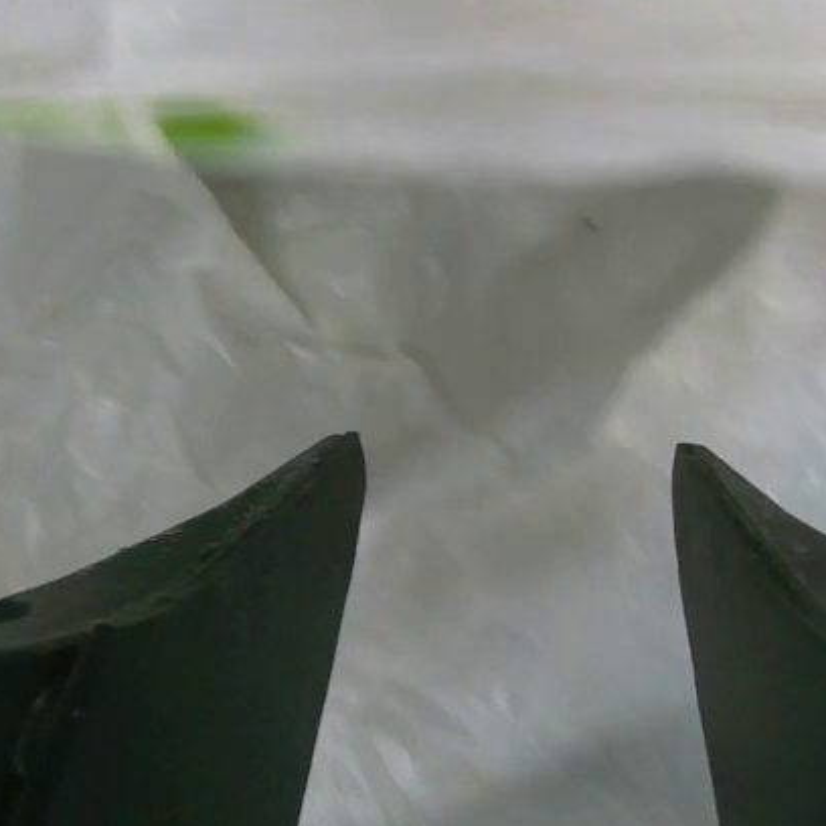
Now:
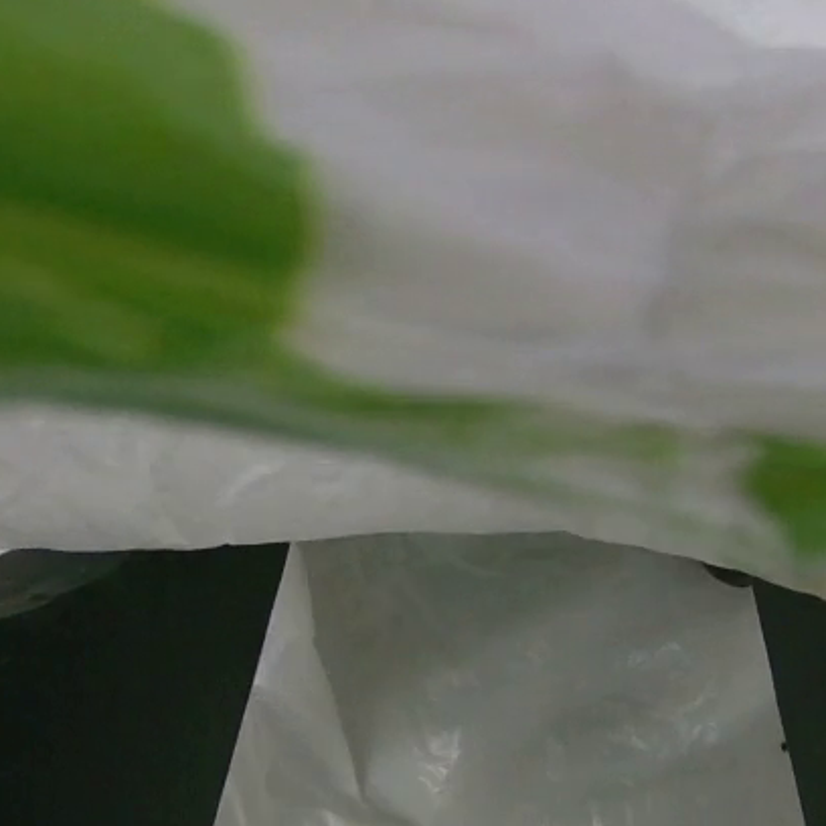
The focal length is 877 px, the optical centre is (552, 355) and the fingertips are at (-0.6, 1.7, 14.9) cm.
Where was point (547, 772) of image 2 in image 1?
[424, 268]
